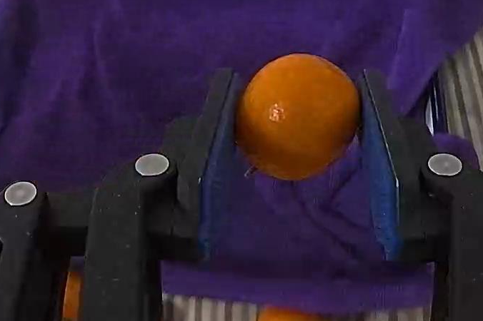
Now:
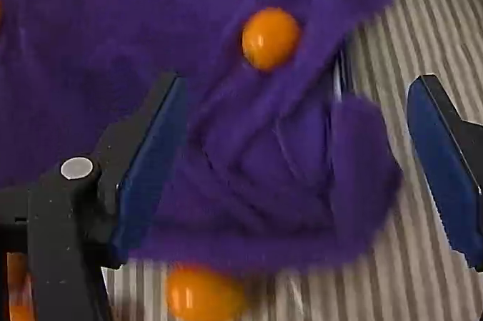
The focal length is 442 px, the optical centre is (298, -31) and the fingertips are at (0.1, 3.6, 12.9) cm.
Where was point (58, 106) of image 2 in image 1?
[144, 140]
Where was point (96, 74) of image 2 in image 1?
[181, 107]
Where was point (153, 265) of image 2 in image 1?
[244, 305]
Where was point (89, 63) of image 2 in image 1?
[174, 95]
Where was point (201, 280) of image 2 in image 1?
out of view
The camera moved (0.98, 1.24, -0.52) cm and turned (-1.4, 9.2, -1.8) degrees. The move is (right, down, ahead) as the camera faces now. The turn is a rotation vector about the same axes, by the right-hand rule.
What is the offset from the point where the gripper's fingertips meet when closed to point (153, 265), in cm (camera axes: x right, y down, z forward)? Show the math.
In image 1: (244, 305)
Lens distortion: too large to triangulate
Depth ≈ 16.8 cm
Right of the camera ≈ -6.9 cm
Down from the camera ≈ 14.2 cm
From the fingertips = (right, down, depth) - fingertips = (-6.9, 14.2, 16.8) - (0.1, 3.6, 12.9) = (-7.0, 10.6, 3.9) cm
Would the fingertips close on that exact spot? no
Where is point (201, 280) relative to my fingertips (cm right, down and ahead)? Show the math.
In image 1: out of view, so can't triangulate
Depth ≈ 14.3 cm
Right of the camera ≈ -3.9 cm
Down from the camera ≈ 12.7 cm
From the fingertips = (right, down, depth) - fingertips = (-3.9, 12.7, 14.3) - (0.1, 3.6, 12.9) = (-4.0, 9.1, 1.4) cm
Would the fingertips close on that exact spot? no
